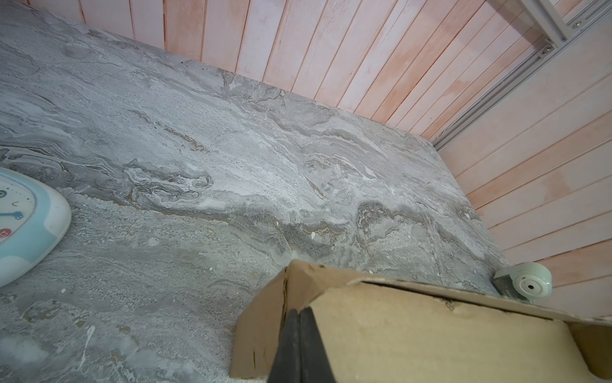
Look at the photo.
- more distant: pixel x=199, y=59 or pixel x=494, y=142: pixel x=494, y=142
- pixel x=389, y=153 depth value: 61.6cm
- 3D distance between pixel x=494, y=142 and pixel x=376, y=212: 56.7cm
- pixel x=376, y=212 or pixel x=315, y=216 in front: pixel x=315, y=216
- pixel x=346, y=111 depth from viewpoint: 62.6cm
